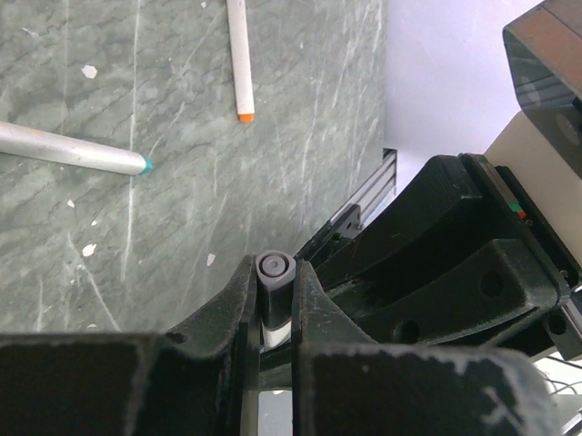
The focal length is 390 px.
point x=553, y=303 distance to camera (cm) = 11
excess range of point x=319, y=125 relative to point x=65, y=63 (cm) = 25
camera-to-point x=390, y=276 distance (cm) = 15
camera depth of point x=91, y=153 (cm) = 20
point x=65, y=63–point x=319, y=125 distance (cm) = 28
